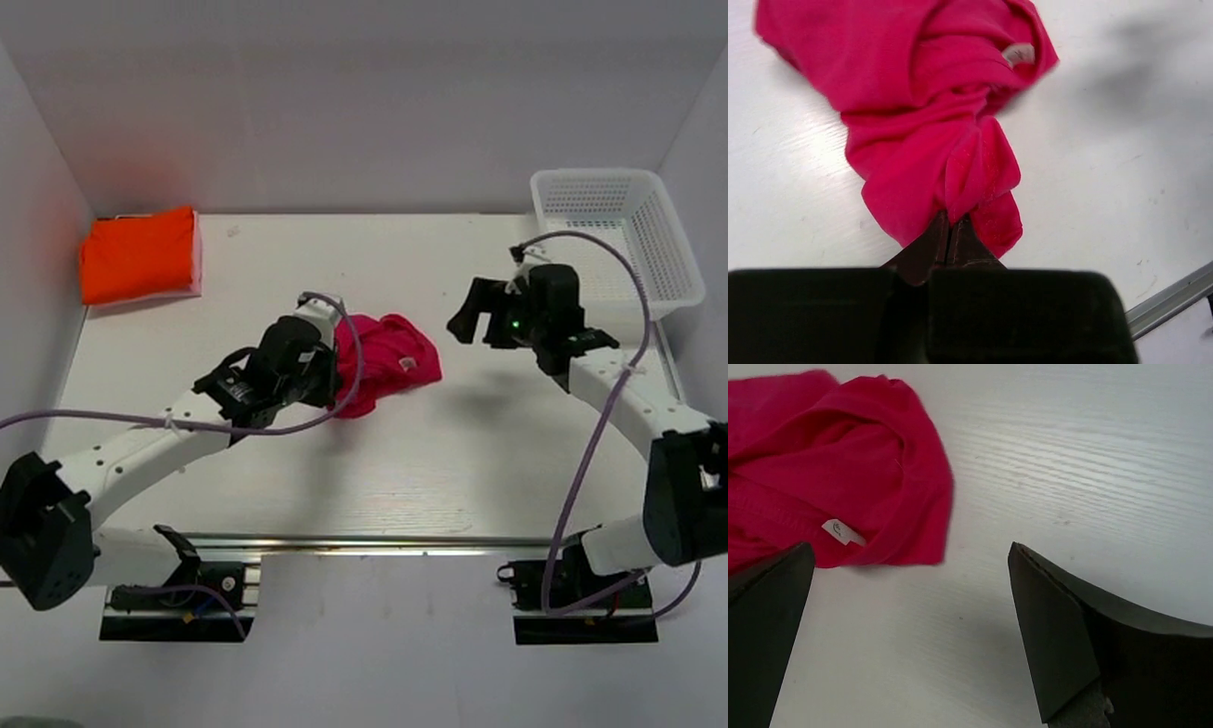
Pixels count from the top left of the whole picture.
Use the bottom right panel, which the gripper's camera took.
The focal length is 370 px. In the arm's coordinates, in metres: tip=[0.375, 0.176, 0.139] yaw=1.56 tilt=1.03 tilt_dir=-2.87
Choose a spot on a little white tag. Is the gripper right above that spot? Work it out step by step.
Little white tag: pixel (838, 529)
Going straight down, the gripper lands at: (990, 547)
Error right in the image ≈ -0.101 m
Error up in the image ≈ 0.012 m
Image right, in the arm's axes = (cos(yaw), sin(yaw)) = (cos(1.56), sin(1.56)) = (0.011, 1.000)
Image up, in the arm's axes = (-sin(yaw), cos(yaw)) = (-1.000, 0.011)
Move = error right × image right + error up × image up = -0.101 × (0.011, 1.000) + 0.012 × (-1.000, 0.011) = (-0.013, -0.101) m
New position = tip + move = (0.375, 0.176) + (-0.013, -0.101) = (0.362, 0.075) m
Distance to move = √((-0.013)² + (-0.101)²) = 0.102 m
Lined up (within 0.02 m)? 0.102 ≥ 0.02, so no
